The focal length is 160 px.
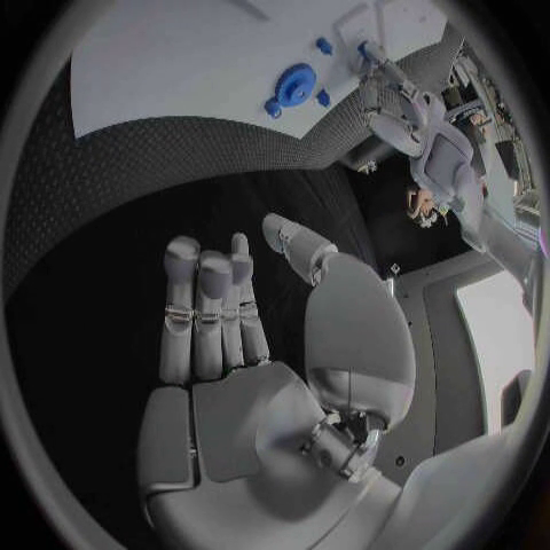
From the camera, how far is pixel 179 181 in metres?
0.215

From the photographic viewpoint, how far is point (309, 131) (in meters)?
0.304

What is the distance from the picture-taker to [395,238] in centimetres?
248.9

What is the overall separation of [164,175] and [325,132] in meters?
0.401

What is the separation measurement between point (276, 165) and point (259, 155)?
0.118 m

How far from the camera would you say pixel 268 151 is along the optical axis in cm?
30.7

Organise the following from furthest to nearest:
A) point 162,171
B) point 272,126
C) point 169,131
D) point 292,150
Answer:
point 292,150 → point 272,126 → point 162,171 → point 169,131

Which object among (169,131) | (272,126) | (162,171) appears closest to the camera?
(169,131)

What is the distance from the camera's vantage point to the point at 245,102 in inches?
5.96

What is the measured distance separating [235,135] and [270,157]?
15.4 cm

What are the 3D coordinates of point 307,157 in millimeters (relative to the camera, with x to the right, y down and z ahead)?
(126, -319, 459)

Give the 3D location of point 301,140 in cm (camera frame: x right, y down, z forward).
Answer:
(7.9, -27.3, 33.1)

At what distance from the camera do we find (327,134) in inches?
13.93

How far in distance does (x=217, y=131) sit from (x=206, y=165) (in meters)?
0.066

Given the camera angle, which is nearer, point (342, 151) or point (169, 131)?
point (169, 131)

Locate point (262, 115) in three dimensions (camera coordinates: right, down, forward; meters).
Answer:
(-0.012, -0.196, 0.189)

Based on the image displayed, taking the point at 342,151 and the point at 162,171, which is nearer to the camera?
the point at 162,171

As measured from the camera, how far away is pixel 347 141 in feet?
1.548

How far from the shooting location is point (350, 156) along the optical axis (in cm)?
137.7

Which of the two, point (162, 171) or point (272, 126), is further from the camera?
point (272, 126)

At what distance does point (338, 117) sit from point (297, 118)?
148mm

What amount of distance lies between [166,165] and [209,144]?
0.067 meters

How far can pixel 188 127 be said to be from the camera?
0.139 meters
